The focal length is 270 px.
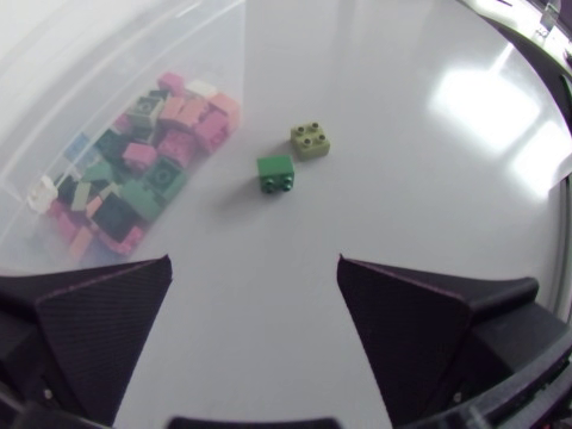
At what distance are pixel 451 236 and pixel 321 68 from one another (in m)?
0.27

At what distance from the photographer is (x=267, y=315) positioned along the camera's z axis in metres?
0.22

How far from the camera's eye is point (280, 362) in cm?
20.8

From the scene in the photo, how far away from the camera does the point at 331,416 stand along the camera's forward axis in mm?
190

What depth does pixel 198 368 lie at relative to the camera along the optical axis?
0.20 meters

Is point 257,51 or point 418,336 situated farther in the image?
point 257,51

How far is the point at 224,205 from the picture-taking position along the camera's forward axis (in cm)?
25.6

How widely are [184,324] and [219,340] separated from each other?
0.04 metres

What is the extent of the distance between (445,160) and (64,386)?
0.36 m

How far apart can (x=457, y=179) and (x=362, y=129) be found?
131 mm

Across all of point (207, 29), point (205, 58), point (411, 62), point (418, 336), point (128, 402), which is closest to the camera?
point (418, 336)

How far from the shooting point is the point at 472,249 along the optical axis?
0.25 metres

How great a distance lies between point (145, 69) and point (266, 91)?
8.62 inches

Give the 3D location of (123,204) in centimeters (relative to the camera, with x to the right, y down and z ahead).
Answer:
(-12.4, -0.6, 18.0)

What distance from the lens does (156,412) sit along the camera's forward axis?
180 millimetres

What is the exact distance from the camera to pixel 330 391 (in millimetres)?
199

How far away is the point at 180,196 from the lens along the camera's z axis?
0.845 feet

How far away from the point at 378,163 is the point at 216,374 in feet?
0.86

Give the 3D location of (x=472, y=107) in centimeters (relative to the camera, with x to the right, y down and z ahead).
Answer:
(29.5, -15.4, 32.1)

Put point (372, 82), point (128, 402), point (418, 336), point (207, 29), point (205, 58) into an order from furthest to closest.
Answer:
point (372, 82) > point (128, 402) > point (205, 58) > point (207, 29) > point (418, 336)

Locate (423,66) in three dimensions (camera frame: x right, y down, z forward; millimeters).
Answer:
(230, -230, 347)

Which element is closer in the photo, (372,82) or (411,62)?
(372,82)

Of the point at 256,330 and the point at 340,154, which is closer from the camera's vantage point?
the point at 256,330
